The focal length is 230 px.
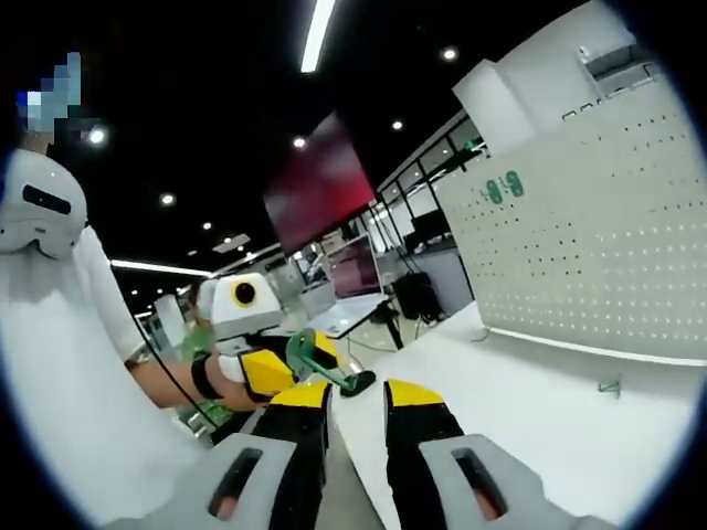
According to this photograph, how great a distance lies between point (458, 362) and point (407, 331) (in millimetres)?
2272

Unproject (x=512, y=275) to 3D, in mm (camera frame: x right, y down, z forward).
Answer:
(307, 4, 392)

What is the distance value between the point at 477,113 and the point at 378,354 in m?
3.044

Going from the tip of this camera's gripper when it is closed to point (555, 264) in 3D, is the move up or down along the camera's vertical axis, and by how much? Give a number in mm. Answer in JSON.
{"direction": "up", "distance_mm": 70}

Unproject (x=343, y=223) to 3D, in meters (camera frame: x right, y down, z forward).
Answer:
(-0.049, -0.169, 0.779)

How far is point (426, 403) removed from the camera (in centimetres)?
8.0

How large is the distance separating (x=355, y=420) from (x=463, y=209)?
497mm

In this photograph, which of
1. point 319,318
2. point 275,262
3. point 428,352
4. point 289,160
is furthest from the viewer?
point 275,262

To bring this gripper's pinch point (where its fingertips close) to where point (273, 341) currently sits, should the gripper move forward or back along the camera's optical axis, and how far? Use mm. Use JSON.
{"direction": "forward", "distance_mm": 86}

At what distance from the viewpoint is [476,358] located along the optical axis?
44.0 cm

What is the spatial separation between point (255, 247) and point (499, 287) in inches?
224.35

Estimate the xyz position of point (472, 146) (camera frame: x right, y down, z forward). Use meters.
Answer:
(1.864, -2.071, 3.057)

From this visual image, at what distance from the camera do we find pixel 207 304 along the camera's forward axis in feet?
0.699

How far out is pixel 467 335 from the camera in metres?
0.551

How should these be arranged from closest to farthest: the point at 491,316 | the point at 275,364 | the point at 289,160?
1. the point at 275,364
2. the point at 491,316
3. the point at 289,160

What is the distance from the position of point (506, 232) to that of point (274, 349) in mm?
419

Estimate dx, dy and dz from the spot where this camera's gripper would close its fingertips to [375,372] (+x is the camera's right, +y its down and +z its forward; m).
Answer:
(0.035, 0.210, 0.456)

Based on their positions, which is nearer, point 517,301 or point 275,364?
point 275,364

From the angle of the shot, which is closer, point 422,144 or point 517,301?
point 517,301

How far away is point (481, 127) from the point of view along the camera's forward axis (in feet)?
6.835

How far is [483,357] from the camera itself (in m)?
0.431

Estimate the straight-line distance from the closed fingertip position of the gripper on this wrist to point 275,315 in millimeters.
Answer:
151

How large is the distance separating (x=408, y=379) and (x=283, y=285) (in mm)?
5002

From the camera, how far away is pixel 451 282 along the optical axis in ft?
7.762

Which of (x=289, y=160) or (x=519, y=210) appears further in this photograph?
(x=289, y=160)

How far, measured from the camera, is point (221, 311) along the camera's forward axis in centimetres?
20.5

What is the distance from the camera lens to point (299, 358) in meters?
0.133
